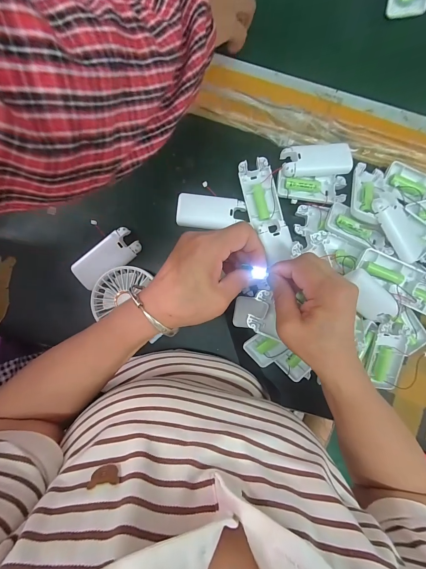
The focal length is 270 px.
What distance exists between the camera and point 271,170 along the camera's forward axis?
1.211ft

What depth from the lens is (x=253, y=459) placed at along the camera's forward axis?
0.20 meters

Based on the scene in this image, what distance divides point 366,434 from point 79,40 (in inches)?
13.91

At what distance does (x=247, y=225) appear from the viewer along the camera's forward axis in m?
0.22

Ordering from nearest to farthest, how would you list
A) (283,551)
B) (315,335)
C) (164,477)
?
(283,551), (164,477), (315,335)

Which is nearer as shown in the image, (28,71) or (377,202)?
(28,71)

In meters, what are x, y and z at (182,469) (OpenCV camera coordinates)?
(-0.021, 0.124, 0.176)

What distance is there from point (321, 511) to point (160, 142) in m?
0.29

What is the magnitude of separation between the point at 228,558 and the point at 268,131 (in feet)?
1.45

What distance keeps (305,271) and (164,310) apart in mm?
122

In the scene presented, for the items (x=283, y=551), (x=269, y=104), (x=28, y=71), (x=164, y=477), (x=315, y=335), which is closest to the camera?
(x=28, y=71)

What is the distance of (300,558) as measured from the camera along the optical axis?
130 millimetres

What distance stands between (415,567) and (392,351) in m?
0.23

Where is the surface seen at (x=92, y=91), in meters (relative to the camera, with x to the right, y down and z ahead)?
(-0.058, -0.093, 0.128)

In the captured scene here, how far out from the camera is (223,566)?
14.0 cm

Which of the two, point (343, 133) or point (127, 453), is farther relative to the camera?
point (343, 133)

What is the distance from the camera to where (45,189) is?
13.6 centimetres

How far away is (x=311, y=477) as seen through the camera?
201mm

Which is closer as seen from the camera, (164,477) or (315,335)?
(164,477)

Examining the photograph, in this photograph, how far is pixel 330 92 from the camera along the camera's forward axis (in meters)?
0.37

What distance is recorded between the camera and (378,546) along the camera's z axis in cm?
17.6

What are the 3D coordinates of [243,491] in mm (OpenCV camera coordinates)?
(21, 140, 177)
